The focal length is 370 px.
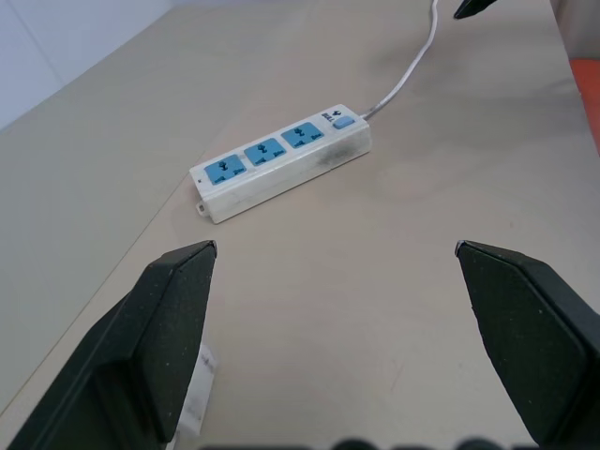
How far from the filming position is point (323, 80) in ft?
1.52

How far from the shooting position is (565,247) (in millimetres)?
256

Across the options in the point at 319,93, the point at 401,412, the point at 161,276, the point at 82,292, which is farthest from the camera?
the point at 319,93

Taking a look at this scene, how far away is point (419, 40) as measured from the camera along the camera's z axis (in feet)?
1.61

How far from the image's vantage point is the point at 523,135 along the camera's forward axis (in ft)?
1.11

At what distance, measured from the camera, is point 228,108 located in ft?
1.52

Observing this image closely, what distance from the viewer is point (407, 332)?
0.772 ft

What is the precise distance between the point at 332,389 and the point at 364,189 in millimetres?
172

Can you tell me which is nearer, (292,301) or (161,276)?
(161,276)

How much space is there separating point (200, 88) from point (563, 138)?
435mm

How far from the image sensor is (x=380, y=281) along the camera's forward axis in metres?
0.26

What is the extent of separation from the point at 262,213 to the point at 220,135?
14.4 cm

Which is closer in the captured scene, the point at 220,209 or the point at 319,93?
the point at 220,209

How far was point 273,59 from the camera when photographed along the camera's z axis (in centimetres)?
53.6

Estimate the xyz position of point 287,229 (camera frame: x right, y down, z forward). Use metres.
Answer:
(-0.011, 0.002, 0.311)

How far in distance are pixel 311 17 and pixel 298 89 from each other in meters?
0.25

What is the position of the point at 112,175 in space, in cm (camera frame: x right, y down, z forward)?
(-21.0, -5.7, 40.8)

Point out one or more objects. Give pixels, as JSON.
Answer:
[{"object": "charger", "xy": [194, 398]}]
